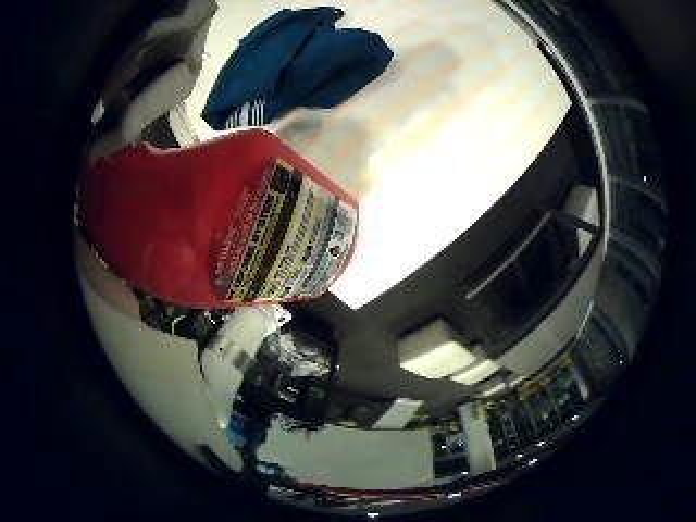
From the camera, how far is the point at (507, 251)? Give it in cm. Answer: 104.2
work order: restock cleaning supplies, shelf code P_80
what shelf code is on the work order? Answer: the shelf code is P_80.
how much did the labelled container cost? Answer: can't tell from a photo
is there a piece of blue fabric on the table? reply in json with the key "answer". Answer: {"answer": "yes"}
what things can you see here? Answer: there's a red container with a printed label, a dark blue cloth, a pale tabletop, and some dark and white equipment in the background.
